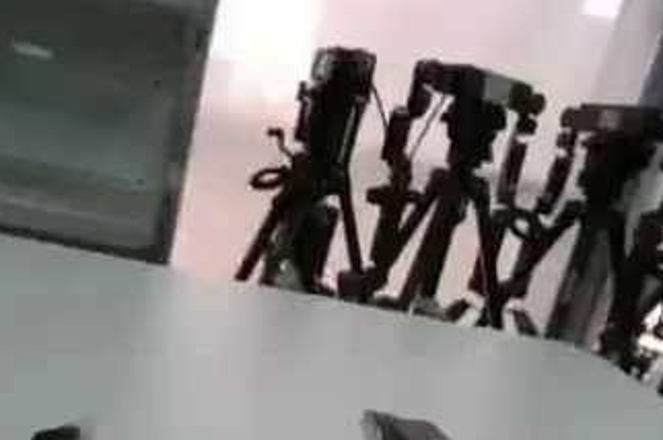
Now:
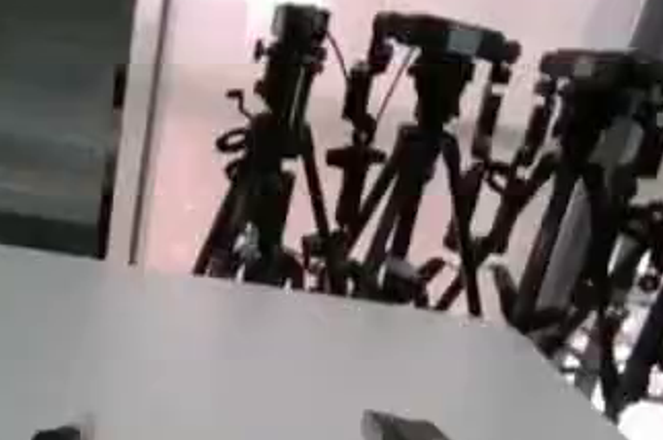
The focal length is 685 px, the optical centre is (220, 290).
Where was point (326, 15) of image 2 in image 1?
[373, 59]
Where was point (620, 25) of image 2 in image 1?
[626, 90]
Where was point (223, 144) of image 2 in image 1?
[257, 182]
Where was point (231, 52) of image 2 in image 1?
[264, 95]
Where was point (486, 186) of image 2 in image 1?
[510, 232]
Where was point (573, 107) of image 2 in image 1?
[597, 158]
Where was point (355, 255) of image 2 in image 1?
[386, 292]
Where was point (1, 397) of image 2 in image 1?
[168, 379]
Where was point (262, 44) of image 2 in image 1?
[305, 86]
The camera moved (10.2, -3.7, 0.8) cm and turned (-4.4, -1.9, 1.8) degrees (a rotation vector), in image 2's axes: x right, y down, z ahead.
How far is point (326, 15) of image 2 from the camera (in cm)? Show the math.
Match in image 1: (373, 59)
Lens distortion: small
Corrected for the turn = (373, 59) rotated by (4.4, 1.9, -1.8) degrees = (394, -9)
Parallax in x = 394 − 326 = 68 px
Pixels from centre = 394 − 220 = 174 px
Depth = (focal length × move right − pixels from centre × move ahead) ÷ parallax = (685 × 10.2 − 174 × 0.8) ÷ 68 = (6987 − 139.2) ÷ 68 = 6847.8 ÷ 68 = 100.7 cm
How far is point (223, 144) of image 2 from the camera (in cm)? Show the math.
Match in image 1: (257, 182)
Lens distortion: small
Corrected for the turn = (257, 182) rotated by (4.4, 1.9, -1.8) degrees = (276, 126)
Parallax in x = 276 − 223 = 53 px
Pixels from centre = 276 − 220 = 56 px
Depth = (focal length × move right − pixels from centre × move ahead) ÷ parallax = (685 × 10.2 − 56 × 0.8) ÷ 53 = (6987 − 44.8) ÷ 53 = 6942.2 ÷ 53 = 131.0 cm
